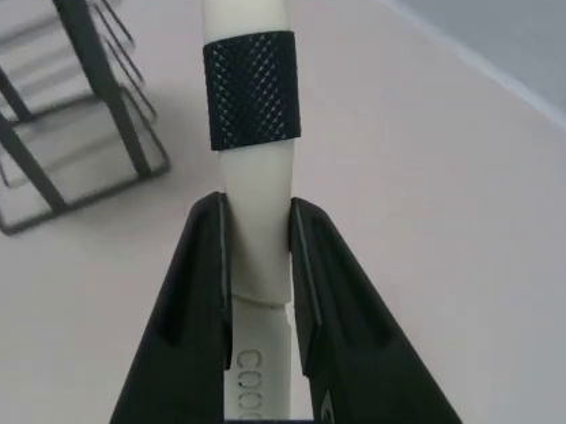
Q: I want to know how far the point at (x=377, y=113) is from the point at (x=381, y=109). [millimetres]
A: Approx. 8 mm
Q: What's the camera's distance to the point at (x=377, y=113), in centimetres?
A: Approx. 53.1 cm
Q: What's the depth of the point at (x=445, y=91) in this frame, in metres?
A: Approx. 0.554 m
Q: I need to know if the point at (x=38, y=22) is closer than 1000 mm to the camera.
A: Yes
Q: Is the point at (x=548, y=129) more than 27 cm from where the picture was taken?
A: Yes
